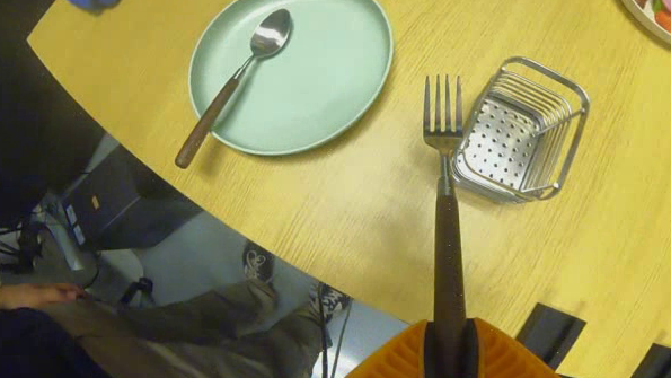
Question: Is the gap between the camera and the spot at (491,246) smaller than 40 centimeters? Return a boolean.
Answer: true

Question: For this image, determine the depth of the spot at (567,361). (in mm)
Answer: 276 millimeters

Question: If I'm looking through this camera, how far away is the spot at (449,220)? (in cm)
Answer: 17.6 centimeters

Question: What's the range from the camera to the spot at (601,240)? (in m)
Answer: 0.282 meters

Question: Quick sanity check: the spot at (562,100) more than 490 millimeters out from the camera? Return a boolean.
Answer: false

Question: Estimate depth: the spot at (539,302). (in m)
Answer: 0.289 meters

